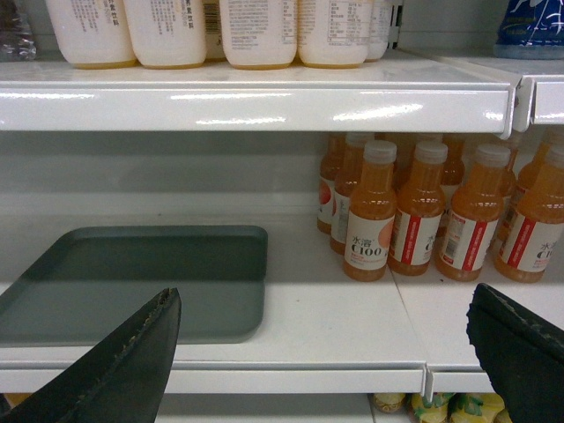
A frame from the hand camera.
how far apart the surface at (386, 161) and the surface at (96, 25)
Report lengths in cm.
~33.6 cm

The surface at (419, 211) nearer to the lens than the surface at (34, 117)?
No.

The surface at (96, 25) is how far from the camera in cm?
29.4 cm from the camera.

Looking at this photo, what's the depth of the surface at (89, 379) in cm?
6.5 cm.

